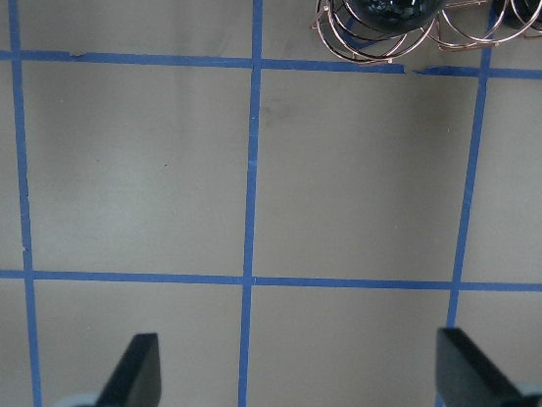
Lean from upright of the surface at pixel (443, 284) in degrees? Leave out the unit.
90
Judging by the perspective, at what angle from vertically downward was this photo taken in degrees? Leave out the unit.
16
